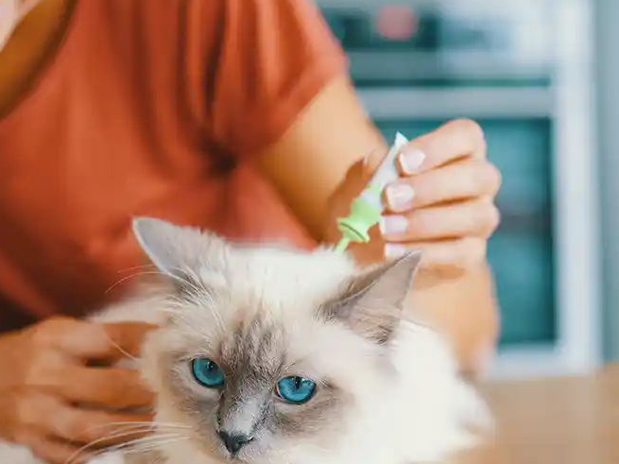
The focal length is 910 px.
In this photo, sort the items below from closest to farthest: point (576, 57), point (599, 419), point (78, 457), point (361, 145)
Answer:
point (78, 457)
point (361, 145)
point (599, 419)
point (576, 57)

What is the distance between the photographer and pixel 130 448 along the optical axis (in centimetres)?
66

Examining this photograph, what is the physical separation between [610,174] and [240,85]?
59 centimetres

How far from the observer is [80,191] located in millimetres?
856

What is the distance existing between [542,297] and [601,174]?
19 centimetres

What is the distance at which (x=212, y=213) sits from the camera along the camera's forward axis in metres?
0.88

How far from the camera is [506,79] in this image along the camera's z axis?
1082 millimetres

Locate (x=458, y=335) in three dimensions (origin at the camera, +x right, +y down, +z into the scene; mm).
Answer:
(143, 99, 883)

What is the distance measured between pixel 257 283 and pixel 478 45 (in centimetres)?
57

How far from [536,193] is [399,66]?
0.22 meters

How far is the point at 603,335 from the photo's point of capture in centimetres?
122

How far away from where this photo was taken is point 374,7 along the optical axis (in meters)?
1.09

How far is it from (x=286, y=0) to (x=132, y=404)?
0.41 m

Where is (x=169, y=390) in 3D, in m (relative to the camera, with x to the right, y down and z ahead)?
(-0.10, 0.11, 0.65)

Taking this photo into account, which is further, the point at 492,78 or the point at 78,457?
the point at 492,78

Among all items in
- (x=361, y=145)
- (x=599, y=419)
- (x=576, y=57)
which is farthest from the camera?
(x=576, y=57)

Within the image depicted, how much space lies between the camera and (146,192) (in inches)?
33.9

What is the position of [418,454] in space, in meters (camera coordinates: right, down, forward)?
(0.09, 0.18, 0.76)

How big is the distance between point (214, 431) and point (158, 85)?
383mm

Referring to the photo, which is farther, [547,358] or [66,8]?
[547,358]

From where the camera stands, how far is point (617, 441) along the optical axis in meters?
0.86

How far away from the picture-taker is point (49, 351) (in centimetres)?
72
